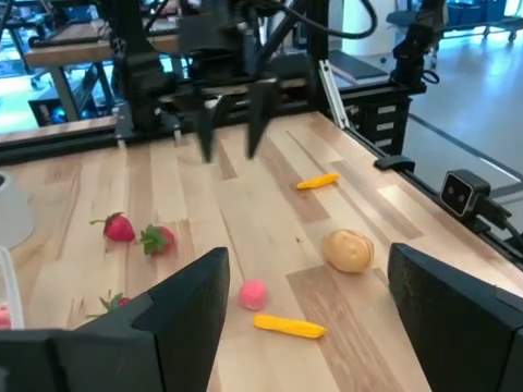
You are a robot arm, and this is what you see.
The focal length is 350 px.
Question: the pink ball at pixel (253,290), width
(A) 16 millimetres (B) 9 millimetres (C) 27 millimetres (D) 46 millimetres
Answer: (C) 27 millimetres

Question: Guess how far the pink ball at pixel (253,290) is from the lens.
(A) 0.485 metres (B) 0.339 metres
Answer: (B) 0.339 metres

